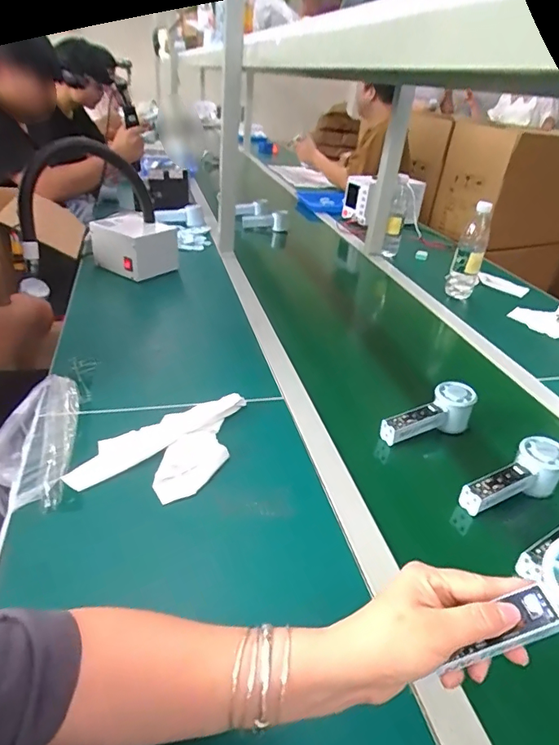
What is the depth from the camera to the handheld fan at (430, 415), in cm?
70.4
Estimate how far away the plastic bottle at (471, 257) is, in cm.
114.7
